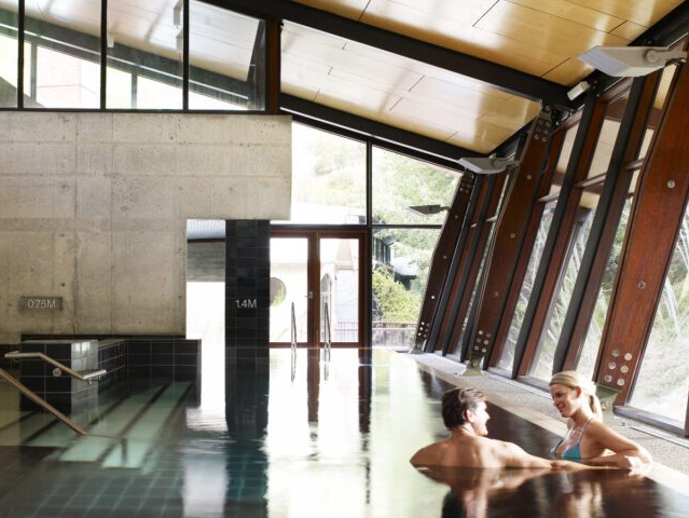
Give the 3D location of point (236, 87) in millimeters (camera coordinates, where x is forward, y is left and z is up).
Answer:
(11347, 1386, 2188)

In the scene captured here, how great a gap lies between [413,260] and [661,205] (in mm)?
9825

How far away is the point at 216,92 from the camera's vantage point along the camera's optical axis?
11285mm

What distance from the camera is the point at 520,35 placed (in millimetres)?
9439

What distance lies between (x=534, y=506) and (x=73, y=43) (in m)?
9.17

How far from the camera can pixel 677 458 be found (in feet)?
16.9

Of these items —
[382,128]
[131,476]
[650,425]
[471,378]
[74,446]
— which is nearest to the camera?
[131,476]

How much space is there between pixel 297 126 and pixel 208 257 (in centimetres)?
399

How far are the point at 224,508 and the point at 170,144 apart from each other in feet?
26.1

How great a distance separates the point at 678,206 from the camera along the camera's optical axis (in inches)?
267

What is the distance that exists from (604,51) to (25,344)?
16.2 ft

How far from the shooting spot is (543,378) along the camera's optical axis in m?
10.3

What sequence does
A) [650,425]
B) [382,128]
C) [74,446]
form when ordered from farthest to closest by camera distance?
[382,128] → [650,425] → [74,446]

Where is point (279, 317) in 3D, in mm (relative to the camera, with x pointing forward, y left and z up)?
(16381, 1207, -1094)

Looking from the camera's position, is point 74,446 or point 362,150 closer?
point 74,446

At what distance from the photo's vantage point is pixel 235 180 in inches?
440

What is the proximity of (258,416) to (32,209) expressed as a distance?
5.70 meters

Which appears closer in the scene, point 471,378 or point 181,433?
point 181,433

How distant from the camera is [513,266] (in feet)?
38.4

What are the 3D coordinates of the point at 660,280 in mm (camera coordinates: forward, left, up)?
(6830, -2352, -162)

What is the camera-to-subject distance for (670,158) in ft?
22.2

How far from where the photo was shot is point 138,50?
36.6 ft

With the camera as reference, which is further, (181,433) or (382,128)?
(382,128)
